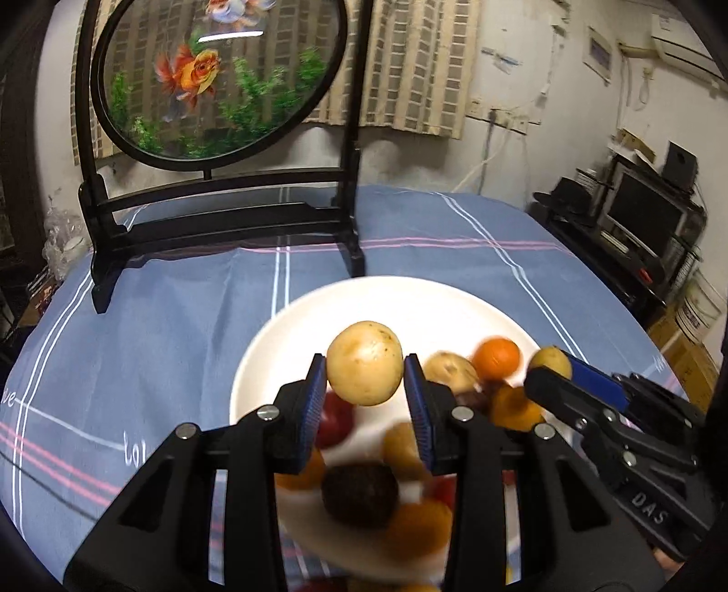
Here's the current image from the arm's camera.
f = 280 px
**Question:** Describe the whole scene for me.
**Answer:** A black gripper is holding a round, pale yellow item over a plate of assorted fruit and vegetable-like items on a cloth-covered table. A decorative screen with goldfish and green plants stands behind the plate. In the background are a patterned curtain, pale walls, a desk with a monitor and an air conditioner.

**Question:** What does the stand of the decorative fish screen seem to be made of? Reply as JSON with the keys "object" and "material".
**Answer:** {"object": "stand of the decorative fish screen", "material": "dark painted or lacquered wood"}

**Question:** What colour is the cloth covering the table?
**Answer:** Blue with white and pink lines

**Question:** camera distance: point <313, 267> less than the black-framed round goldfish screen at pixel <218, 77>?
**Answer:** no

